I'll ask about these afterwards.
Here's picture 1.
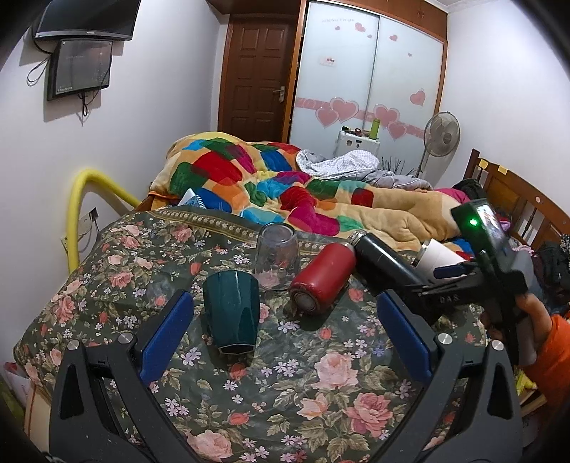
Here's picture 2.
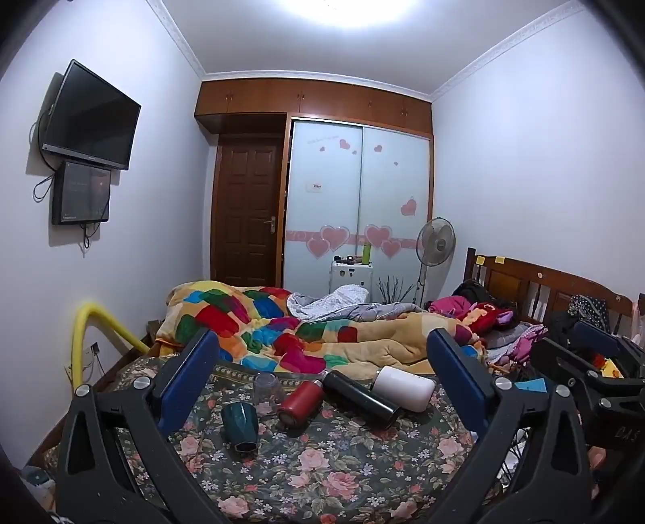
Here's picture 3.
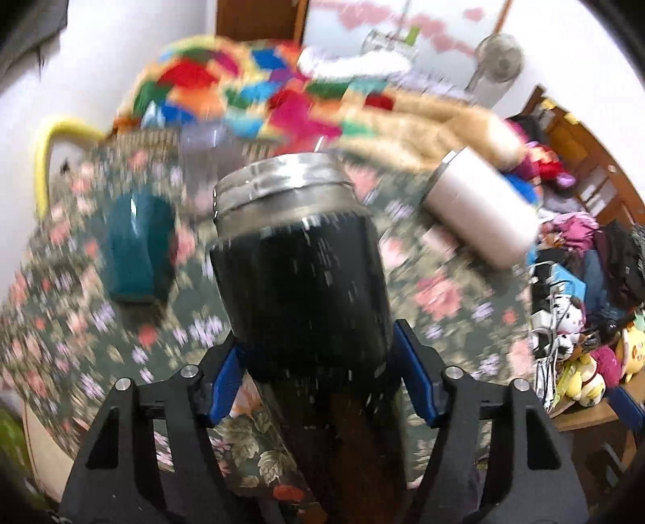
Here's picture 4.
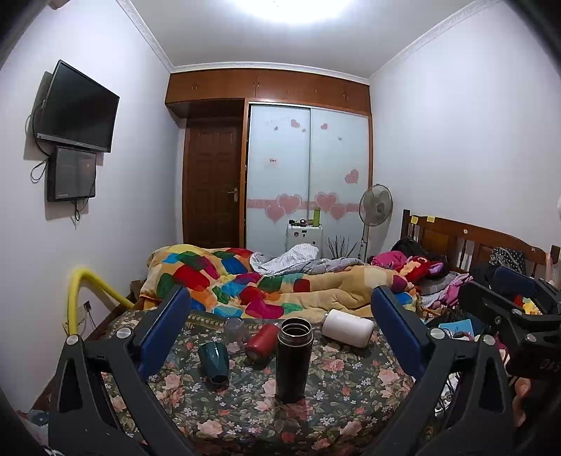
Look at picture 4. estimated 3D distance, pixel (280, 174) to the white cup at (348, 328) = 208.5 cm
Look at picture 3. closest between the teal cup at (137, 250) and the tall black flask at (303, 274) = the tall black flask
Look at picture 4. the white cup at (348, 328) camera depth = 50.9 cm
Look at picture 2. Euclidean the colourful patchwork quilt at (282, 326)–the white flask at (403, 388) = 67.7 cm
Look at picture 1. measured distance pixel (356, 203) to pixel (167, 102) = 176.4 cm
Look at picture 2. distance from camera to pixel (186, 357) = 8.6 cm
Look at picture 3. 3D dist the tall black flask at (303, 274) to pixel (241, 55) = 91.6 cm
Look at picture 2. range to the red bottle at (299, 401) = 44.7 cm
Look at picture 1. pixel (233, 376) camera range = 21.0 cm
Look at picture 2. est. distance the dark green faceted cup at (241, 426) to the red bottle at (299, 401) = 13.6 cm
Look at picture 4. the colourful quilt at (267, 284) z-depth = 107.0 cm
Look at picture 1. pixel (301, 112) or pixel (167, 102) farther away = pixel (301, 112)
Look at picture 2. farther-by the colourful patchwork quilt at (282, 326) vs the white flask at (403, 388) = 57.8 cm
